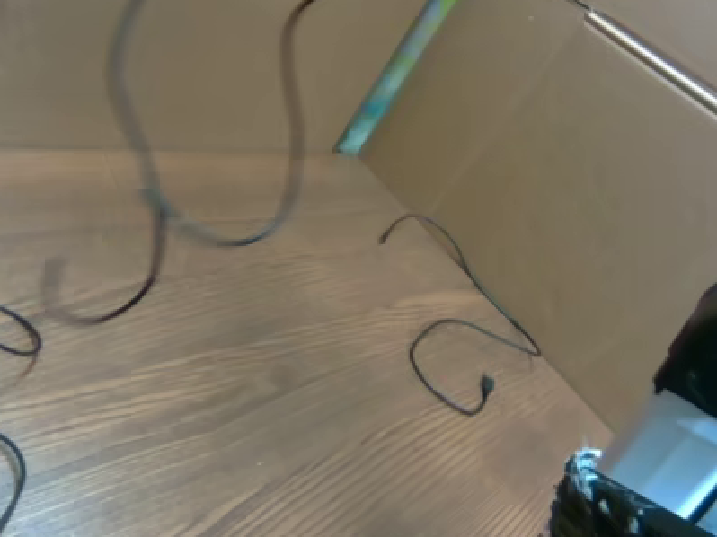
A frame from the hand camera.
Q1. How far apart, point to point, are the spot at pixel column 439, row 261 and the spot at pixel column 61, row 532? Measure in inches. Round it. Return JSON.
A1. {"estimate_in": 31}

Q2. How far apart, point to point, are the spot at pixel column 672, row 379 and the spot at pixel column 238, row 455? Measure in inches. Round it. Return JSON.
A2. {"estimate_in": 16}

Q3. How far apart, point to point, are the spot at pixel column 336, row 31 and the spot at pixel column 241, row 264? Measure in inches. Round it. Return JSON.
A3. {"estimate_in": 17}

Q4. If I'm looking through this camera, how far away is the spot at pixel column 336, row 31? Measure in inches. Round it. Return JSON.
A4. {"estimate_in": 38}

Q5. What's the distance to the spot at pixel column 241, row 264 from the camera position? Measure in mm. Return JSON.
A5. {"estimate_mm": 795}

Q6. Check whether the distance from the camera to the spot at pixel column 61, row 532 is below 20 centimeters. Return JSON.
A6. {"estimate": false}

